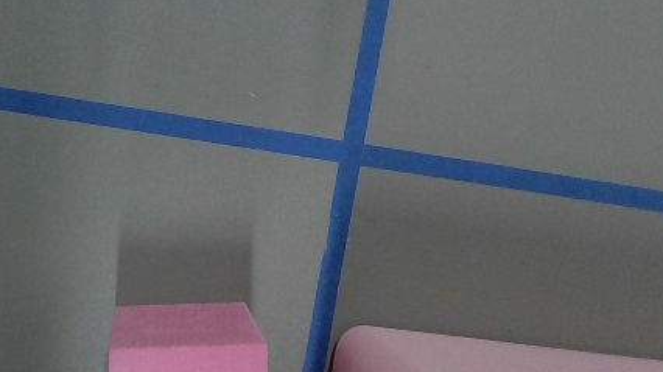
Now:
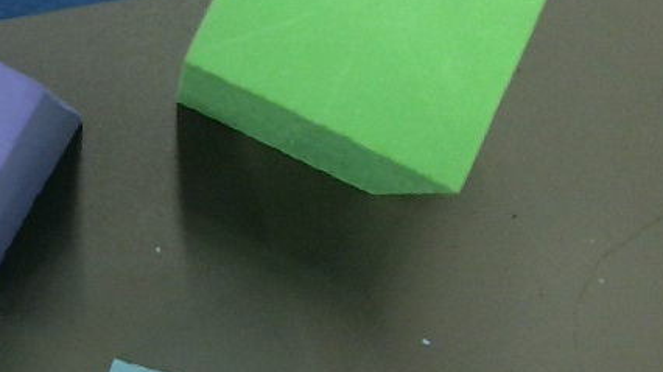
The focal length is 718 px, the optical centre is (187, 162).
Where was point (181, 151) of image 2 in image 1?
out of view
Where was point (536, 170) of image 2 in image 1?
out of view
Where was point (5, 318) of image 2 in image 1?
out of view
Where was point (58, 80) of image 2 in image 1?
out of view
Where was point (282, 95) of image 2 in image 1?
out of view
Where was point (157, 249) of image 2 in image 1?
out of view
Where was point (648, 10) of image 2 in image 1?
out of view
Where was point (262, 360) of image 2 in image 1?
out of view
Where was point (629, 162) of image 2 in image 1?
out of view
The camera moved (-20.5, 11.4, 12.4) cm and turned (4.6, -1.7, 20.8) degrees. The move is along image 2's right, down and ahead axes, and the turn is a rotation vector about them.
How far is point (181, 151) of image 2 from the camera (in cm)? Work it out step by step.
Same point in image 1: out of view, so can't triangulate
Depth by eye: about 19.8 cm
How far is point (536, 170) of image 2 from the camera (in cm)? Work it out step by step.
Same point in image 1: out of view, so can't triangulate
Depth by eye: about 20.1 cm
